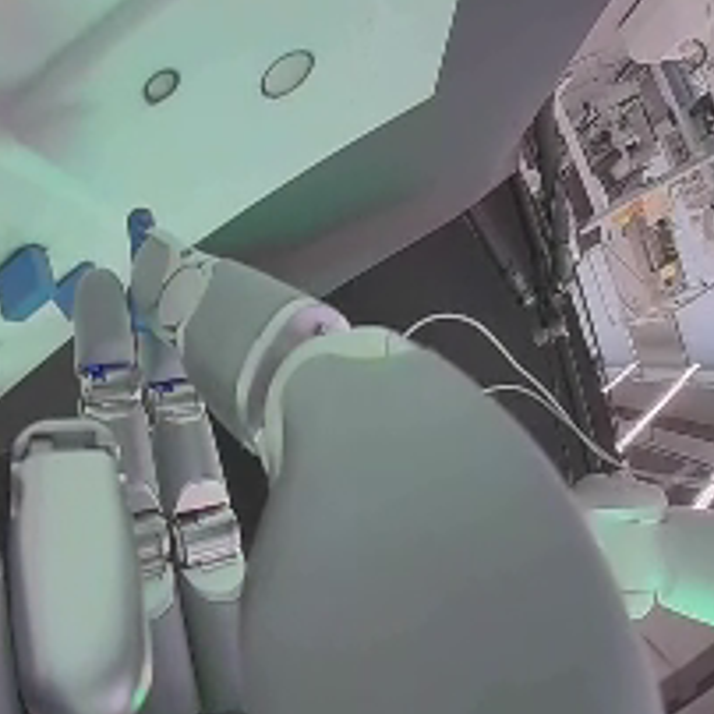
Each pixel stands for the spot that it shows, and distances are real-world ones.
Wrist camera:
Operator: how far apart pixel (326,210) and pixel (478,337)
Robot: 408 mm.
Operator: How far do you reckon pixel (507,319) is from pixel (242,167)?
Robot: 569 mm.
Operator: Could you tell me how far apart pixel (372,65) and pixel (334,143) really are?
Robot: 55 mm.
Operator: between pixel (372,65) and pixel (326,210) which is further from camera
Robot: Pixel (326,210).
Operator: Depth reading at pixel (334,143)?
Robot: 255 mm.
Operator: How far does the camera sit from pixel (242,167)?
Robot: 219 mm.
